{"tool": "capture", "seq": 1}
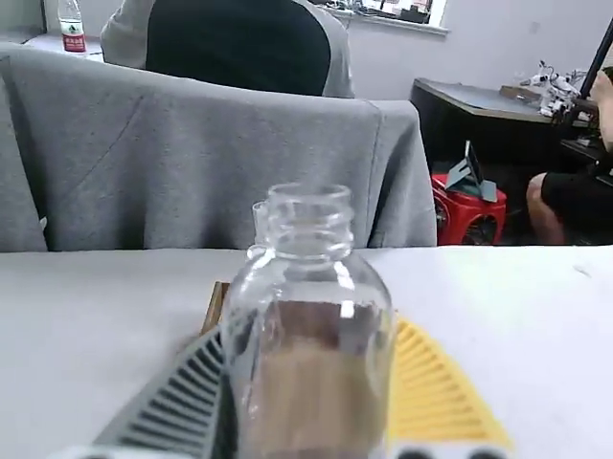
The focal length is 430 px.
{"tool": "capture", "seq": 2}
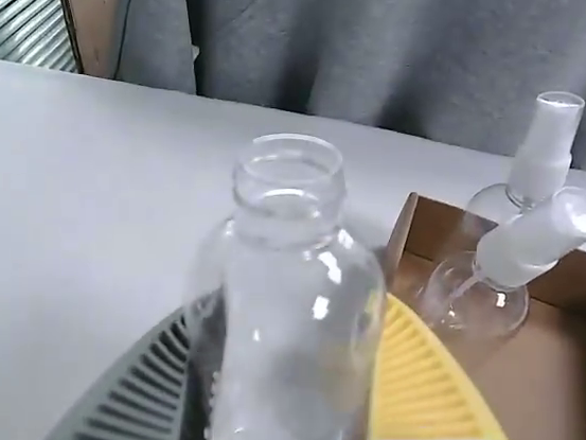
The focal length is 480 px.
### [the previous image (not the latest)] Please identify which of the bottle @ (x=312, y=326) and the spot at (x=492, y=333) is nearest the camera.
the bottle @ (x=312, y=326)

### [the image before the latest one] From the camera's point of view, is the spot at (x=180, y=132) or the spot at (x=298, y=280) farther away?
the spot at (x=180, y=132)

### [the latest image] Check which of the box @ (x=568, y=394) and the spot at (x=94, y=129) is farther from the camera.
the spot at (x=94, y=129)

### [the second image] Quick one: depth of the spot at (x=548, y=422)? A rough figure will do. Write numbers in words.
twenty-six centimetres

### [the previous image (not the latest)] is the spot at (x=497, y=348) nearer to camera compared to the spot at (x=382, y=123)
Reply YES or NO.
YES

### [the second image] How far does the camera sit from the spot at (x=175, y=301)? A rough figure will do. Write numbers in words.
twenty-nine centimetres

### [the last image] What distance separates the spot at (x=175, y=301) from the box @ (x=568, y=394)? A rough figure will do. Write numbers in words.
twenty-four centimetres

